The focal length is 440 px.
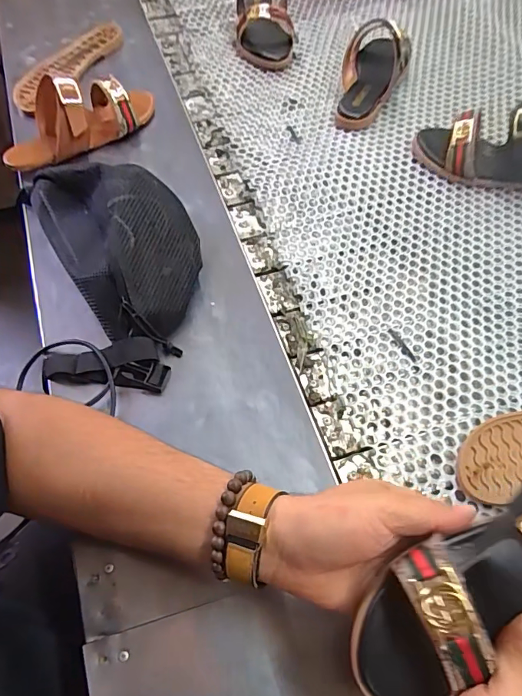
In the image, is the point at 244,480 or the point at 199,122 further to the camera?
the point at 199,122

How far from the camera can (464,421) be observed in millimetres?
431

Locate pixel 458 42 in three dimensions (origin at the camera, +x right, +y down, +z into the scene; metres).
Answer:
(0.332, -0.470, 0.882)

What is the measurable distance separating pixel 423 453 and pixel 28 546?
0.45 metres

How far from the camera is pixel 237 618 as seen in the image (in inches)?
12.34

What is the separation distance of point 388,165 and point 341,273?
0.716 feet

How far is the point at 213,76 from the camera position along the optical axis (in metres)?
0.85

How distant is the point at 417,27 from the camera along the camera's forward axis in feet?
3.05

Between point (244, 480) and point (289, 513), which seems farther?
point (244, 480)

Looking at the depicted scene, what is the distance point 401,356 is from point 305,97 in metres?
0.49

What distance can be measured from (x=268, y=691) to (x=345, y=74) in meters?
0.82

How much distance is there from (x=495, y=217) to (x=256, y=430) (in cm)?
44.2

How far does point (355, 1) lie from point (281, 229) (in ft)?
1.95

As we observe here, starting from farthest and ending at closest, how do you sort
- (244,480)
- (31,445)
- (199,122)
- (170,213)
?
(199,122)
(170,213)
(31,445)
(244,480)

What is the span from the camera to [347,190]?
656mm

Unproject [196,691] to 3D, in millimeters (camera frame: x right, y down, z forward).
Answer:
(-51, 267, 284)

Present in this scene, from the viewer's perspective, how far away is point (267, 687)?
0.28 metres

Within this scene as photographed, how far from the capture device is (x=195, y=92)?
2.726 ft

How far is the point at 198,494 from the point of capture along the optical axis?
28.4 cm

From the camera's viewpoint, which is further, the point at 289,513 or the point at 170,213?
the point at 170,213

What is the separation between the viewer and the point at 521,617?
0.23 meters

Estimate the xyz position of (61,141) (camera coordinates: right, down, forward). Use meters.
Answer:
(-0.257, -0.244, 0.674)

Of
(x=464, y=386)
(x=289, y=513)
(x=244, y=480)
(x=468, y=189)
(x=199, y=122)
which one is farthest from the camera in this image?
(x=199, y=122)
